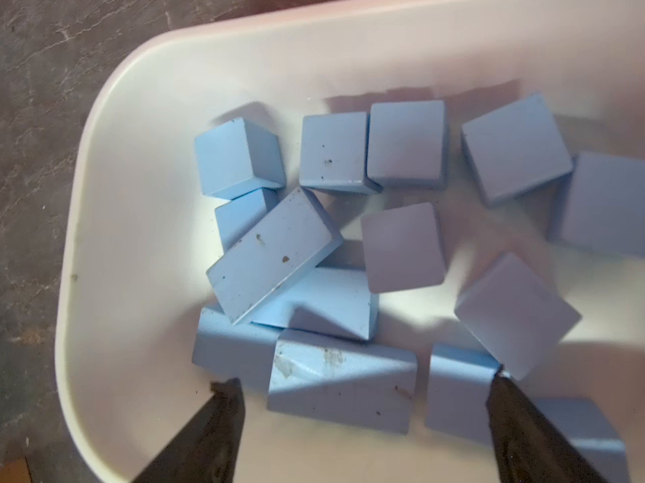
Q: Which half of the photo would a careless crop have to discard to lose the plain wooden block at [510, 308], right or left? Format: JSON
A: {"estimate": "right"}
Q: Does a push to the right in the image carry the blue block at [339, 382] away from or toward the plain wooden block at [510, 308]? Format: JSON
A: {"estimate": "toward"}
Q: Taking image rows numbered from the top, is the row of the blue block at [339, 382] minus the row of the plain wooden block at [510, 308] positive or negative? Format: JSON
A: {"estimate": "positive"}
